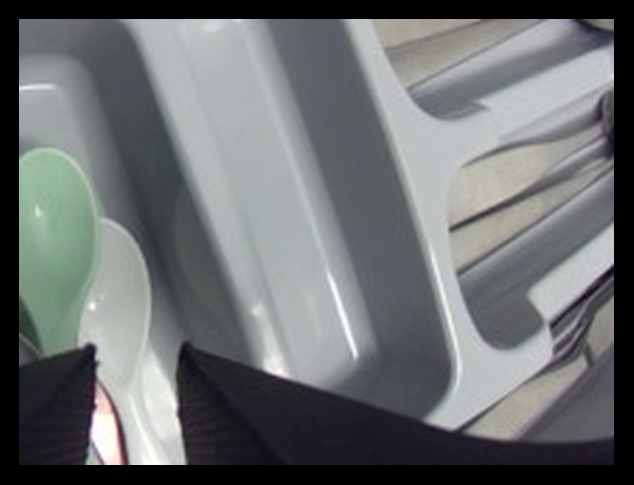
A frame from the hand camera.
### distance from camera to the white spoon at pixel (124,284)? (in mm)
151 mm

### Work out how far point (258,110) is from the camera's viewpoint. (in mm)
163 mm

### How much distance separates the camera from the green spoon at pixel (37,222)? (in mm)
131 mm

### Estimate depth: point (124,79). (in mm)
134 mm

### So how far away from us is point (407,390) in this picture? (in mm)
165 mm

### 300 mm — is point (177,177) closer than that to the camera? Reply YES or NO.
YES

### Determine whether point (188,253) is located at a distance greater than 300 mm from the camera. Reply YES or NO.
NO

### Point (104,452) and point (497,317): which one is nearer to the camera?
Point (104,452)

